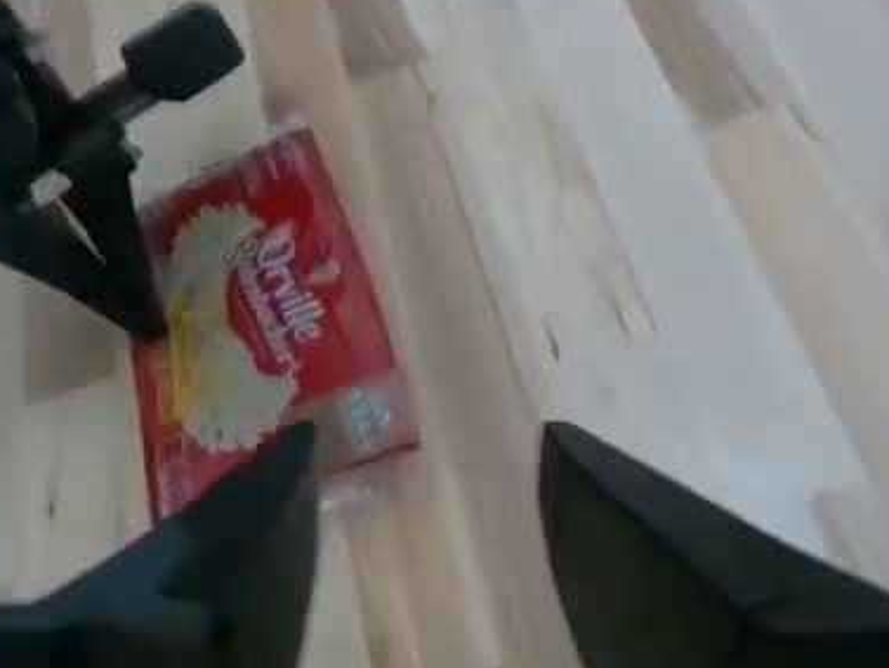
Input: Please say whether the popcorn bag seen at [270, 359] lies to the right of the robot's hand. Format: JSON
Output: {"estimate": false}
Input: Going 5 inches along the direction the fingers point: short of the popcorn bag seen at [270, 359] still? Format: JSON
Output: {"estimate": true}
